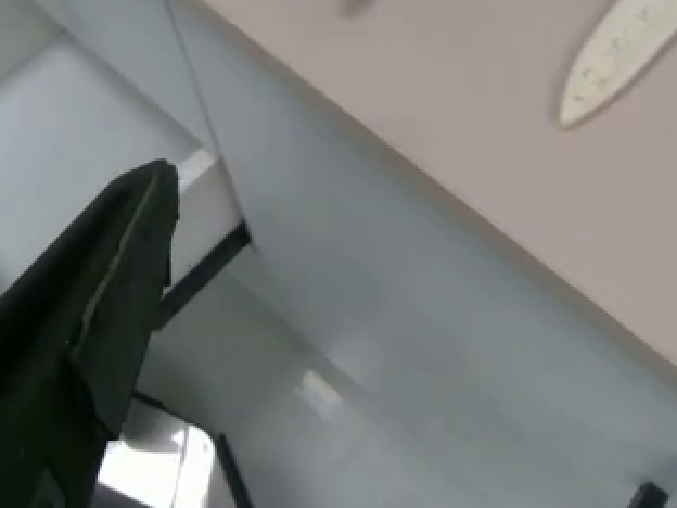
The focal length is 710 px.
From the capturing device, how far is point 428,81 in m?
0.288

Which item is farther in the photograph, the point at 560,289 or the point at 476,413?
the point at 476,413

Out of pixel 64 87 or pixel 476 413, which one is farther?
pixel 64 87

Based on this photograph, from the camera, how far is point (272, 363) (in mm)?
1016

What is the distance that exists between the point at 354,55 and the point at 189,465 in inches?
24.18

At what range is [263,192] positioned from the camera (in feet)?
1.678

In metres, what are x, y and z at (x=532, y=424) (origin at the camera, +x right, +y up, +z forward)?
(0.132, -0.114, 0.478)

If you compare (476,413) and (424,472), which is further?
(424,472)

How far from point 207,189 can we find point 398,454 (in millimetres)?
517

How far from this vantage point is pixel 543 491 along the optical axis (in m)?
0.636

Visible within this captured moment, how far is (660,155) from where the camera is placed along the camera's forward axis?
281 millimetres

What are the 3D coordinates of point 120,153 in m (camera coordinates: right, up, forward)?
(-0.217, 0.103, 0.726)

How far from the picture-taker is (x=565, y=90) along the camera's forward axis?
289 millimetres

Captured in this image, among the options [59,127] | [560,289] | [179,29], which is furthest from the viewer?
[59,127]

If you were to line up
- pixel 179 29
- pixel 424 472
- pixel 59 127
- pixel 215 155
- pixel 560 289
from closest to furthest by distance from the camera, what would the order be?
pixel 560 289
pixel 179 29
pixel 215 155
pixel 59 127
pixel 424 472

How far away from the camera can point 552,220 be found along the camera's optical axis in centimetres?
26.6

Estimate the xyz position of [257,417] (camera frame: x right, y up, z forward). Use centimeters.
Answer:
(-10.8, -22.1, 99.8)

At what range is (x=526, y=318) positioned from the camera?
0.335 meters

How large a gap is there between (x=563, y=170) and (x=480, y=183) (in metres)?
0.035

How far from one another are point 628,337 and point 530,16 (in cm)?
14.7

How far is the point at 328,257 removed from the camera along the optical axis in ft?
1.700

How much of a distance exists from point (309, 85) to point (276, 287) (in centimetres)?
55.3

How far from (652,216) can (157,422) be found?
657 mm
